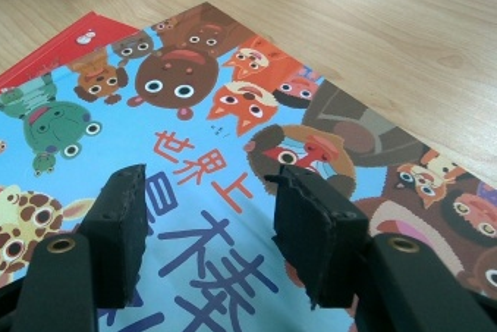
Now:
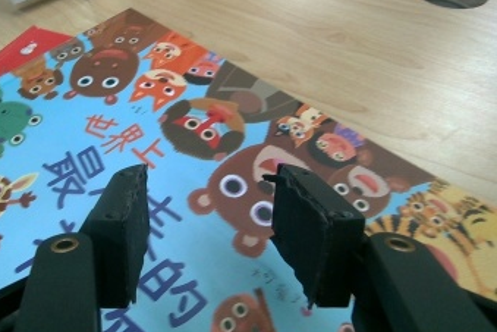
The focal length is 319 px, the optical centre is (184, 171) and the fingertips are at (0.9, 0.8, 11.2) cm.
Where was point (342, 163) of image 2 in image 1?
[492, 240]
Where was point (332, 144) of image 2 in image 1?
[475, 210]
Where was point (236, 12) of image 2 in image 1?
[324, 18]
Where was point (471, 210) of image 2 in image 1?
out of view
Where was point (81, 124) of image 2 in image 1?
[148, 140]
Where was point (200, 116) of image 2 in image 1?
[296, 149]
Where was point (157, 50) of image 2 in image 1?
[240, 57]
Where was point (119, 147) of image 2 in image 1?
[196, 178]
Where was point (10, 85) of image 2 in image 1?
[66, 81]
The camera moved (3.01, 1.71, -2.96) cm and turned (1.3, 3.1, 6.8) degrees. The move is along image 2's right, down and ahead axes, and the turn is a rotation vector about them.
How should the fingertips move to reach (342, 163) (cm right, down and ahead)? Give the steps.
Same point in image 1: (492, 240)
Lens distortion: small
Without the rotation = (492, 240) rotated by (-1.3, -3.1, -6.8) degrees = (467, 210)
Shift in x = 467 − 342 = 125 px
Pixels from centre = 467 − 184 = 283 px
Depth = (focal length × move right − pixels from centre × move ahead) / shift = (319 × 3.01 − 283 × (-2.96)) / 125 = (960.19 − (-837.68)) / 125 = 1797.87 / 125 = 14.4 cm
Right of the camera = (x − centre x) × depth / focal length = (342 − 184) × 14.4 / 319 = 7.1 cm
Down from the camera = (y − centre y) × depth / focal length = (163 − 171) × 14.4 / 319 = -0.4 cm
Offset = (right, down, depth) − fingertips = (7.1, -0.4, 14.4) − (0.9, 0.8, 11.2) = (6.2, -1.2, 3.2) cm
Between the fingers? no
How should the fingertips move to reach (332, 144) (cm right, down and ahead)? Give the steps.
Same point in image 1: (475, 210)
Lens distortion: small
Without the rotation = (475, 210) rotated by (-1.3, -3.1, -6.8) degrees = (448, 183)
Shift in x = 448 − 332 = 116 px
Pixels from centre = 448 − 184 = 264 px
Depth = (focal length × move right − pixels from centre × move ahead) / shift = (319 × 3.01 − 264 × (-2.96)) / 116 = (960.19 − (-781.44)) / 116 = 1741.63 / 116 = 15.0 cm
Right of the camera = (x − centre x) × depth / focal length = (332 − 184) × 15.0 / 319 = 7.0 cm
Down from the camera = (y − centre y) × depth / focal length = (144 − 171) × 15.0 / 319 = -1.3 cm
Offset = (right, down, depth) − fingertips = (7.0, -1.3, 15.0) − (0.9, 0.8, 11.2) = (6.1, -2.1, 3.8) cm
Between the fingers? no
